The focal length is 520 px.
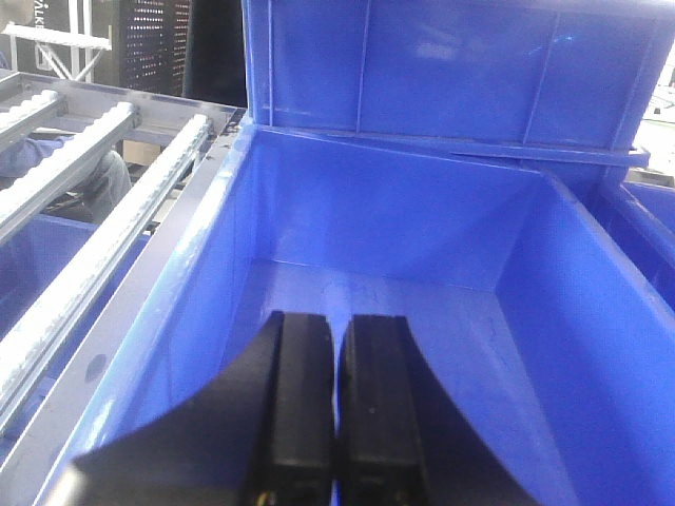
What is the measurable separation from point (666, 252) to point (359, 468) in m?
0.506

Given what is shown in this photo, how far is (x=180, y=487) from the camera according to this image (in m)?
0.059

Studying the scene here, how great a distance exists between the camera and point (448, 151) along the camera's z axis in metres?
0.596

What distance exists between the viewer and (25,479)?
1.154 ft

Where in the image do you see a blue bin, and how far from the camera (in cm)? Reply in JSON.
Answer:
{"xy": [368, 231], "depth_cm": 62.3}

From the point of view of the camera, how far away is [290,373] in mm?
92

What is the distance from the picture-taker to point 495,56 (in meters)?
0.556

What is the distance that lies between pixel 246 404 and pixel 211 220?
1.051 feet

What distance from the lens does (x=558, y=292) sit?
0.507 metres

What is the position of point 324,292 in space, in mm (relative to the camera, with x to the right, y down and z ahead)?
(-1, 74, 613)

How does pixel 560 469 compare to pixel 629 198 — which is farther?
pixel 629 198

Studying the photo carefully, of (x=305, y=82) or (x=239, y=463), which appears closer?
(x=239, y=463)

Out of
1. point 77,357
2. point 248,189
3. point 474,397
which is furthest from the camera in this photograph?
point 248,189

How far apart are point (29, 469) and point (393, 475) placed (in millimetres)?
379

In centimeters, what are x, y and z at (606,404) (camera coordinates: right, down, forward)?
(21.9, 13.5, 40.8)

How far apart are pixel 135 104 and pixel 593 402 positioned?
0.956 m

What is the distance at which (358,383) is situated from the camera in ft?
0.291

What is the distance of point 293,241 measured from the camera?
0.635 metres
